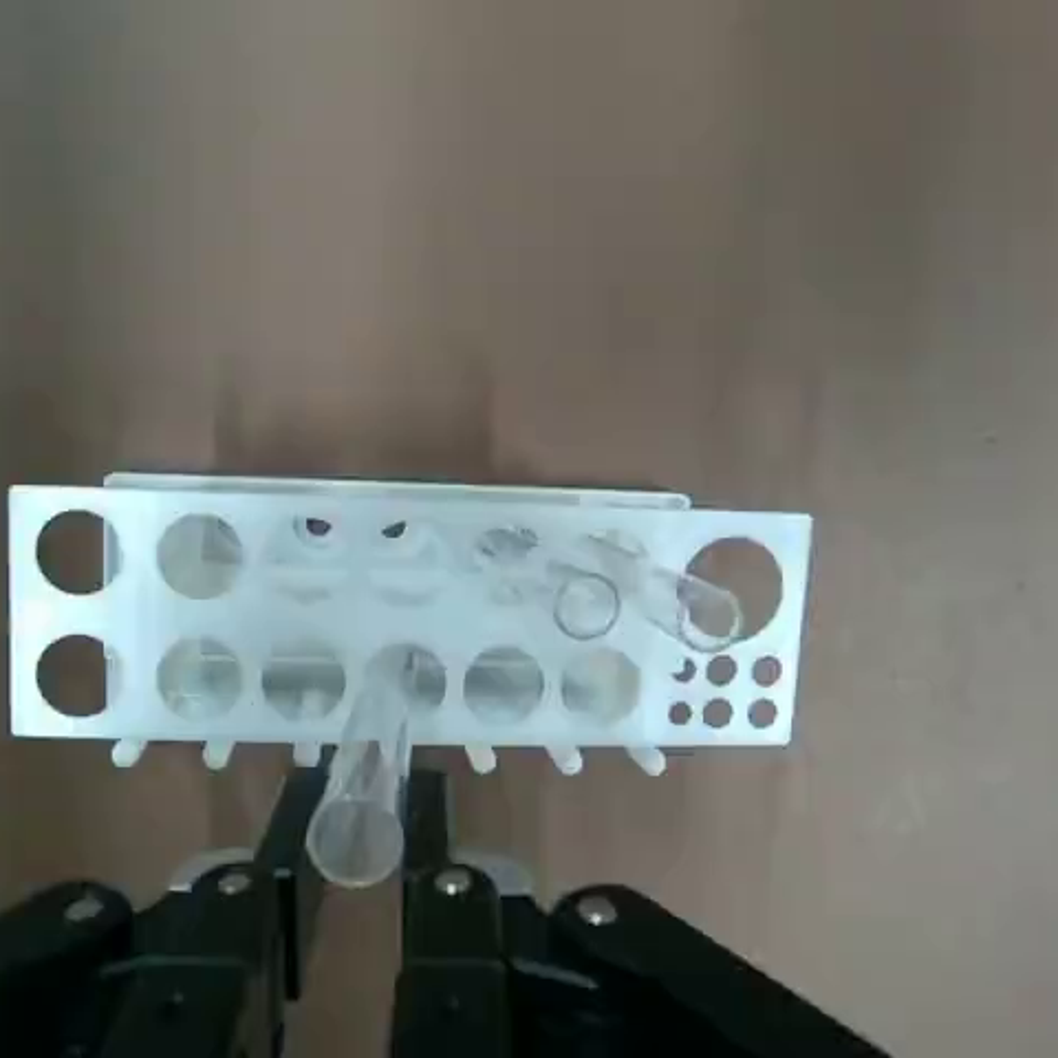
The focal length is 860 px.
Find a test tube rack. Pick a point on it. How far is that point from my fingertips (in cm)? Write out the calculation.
Where the fingertips would meet: pixel (370, 818), depth ~ 15.6 cm
Test tube rack: pixel (124, 618), depth ~ 22.9 cm
Ahead = object depth - fingertip depth = 22.9 - 15.6 = 7.3 cm
Right of the fingertips ~ -7.0 cm
Down from the fingertips ~ -3.0 cm
Total distance = sqrt(ahead**2 + right**2 + down**2) = sqrt(7.3**2 + (-7.0)**2 + (-3.0)**2) = 10.5 cm
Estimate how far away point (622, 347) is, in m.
0.327
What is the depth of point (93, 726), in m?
0.233
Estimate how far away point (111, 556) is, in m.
0.236
